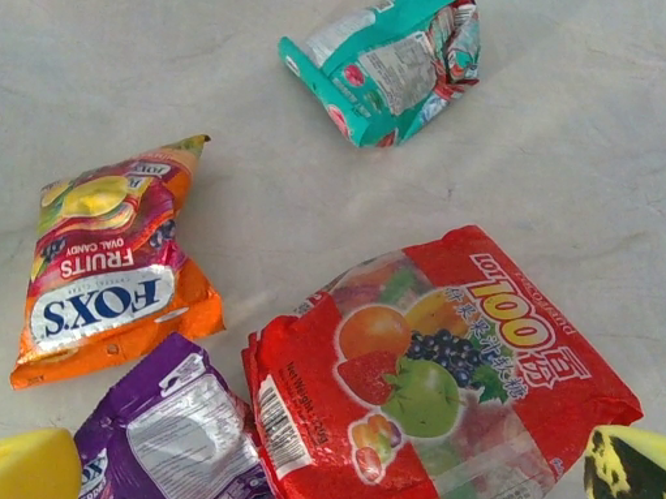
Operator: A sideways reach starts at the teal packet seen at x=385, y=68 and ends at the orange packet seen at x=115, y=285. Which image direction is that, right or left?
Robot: left
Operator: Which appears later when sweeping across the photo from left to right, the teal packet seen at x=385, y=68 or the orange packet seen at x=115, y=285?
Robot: the teal packet
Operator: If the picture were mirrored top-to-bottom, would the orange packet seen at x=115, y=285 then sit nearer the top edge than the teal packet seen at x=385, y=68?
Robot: yes
